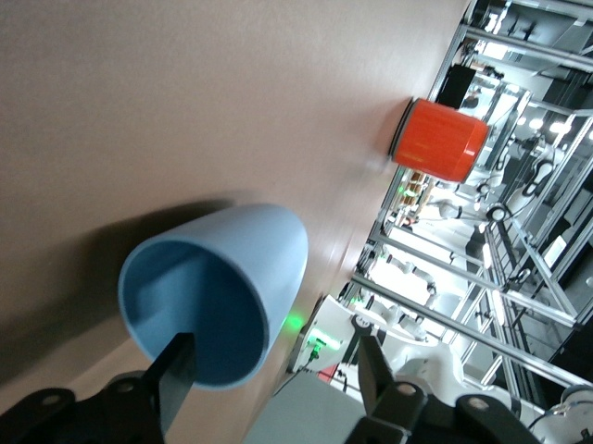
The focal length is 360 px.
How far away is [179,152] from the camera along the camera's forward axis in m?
0.17

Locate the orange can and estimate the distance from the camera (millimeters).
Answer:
[440,141], 884 millimeters

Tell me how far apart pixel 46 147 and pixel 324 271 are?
0.70 metres

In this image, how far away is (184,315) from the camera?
0.20m

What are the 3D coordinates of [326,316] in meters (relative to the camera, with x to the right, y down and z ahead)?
(0.067, 0.223, 0.883)

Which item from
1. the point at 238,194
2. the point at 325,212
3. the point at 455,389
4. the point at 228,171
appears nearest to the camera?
the point at 228,171

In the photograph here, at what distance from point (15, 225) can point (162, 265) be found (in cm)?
8.2

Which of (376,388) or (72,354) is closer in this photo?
(376,388)

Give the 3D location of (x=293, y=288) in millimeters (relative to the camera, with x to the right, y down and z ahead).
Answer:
(-3, 34, 197)

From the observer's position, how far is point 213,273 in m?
0.22

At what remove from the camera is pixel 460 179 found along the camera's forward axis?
92.6 centimetres

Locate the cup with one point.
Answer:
[218, 291]

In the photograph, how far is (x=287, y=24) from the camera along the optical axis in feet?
0.70

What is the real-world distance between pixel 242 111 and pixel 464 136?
2.642 feet

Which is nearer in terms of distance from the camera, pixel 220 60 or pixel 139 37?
pixel 139 37

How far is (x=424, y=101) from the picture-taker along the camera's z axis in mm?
917

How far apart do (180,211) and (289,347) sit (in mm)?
638

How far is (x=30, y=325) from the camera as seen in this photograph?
132mm

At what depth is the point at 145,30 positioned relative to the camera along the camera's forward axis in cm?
12.5
